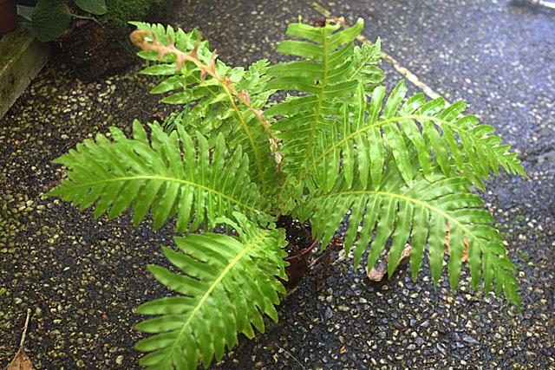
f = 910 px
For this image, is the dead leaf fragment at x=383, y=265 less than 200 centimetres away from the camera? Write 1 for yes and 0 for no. 1
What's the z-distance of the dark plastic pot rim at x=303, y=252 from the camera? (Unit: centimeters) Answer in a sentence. It's roughly 104.2 centimetres from the lens.
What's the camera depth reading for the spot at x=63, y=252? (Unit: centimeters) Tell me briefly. Depth: 114.6 centimetres.
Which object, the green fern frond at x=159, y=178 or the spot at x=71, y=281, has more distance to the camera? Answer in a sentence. It would be the spot at x=71, y=281.
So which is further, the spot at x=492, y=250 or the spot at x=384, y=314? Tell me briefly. The spot at x=384, y=314, by depth.
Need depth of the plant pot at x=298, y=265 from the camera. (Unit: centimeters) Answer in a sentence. It's about 106.5 centimetres away.
